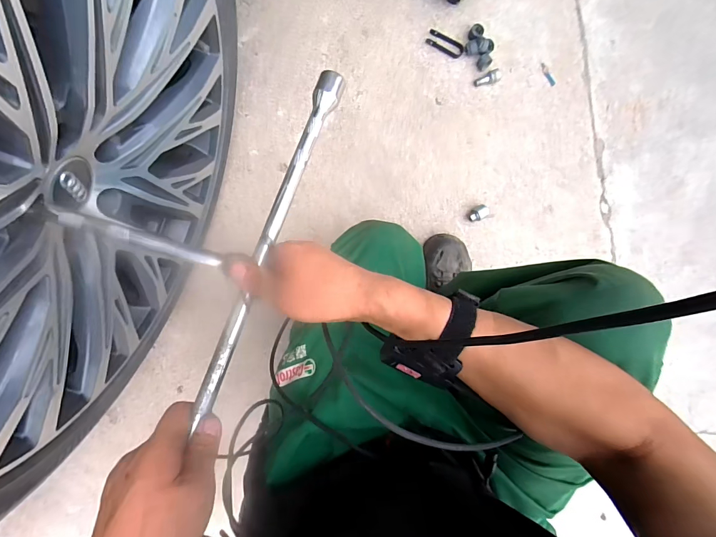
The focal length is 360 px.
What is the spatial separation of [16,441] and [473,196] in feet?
2.506

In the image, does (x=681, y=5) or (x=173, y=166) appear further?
(x=681, y=5)

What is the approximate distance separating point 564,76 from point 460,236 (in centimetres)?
38.5

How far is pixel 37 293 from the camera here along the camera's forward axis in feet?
1.078

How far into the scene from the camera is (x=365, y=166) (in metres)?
0.722

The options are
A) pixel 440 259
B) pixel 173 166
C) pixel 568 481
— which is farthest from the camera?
pixel 440 259

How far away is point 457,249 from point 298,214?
32.3 cm

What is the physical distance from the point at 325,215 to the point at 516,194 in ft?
1.315

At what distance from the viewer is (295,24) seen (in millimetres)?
676

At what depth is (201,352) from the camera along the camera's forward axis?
734 mm

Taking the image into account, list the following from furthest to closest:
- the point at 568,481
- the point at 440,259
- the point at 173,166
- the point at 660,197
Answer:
the point at 660,197 > the point at 440,259 > the point at 173,166 > the point at 568,481

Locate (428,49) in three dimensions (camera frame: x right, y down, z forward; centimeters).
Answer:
(13.7, -42.6, 70.6)

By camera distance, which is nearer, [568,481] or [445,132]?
[568,481]

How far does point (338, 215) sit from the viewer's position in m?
0.726

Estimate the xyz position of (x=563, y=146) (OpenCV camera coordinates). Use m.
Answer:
(0.431, -0.257, 0.759)

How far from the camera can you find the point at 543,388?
10.38 inches

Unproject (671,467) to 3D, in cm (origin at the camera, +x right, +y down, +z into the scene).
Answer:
(20.2, 12.8, 23.3)

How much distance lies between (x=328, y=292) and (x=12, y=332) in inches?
11.17

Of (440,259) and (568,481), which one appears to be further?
(440,259)

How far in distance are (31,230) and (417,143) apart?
614mm

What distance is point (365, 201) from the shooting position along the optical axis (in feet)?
2.379

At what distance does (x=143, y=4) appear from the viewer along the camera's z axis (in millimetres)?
337

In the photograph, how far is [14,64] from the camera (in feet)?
0.729
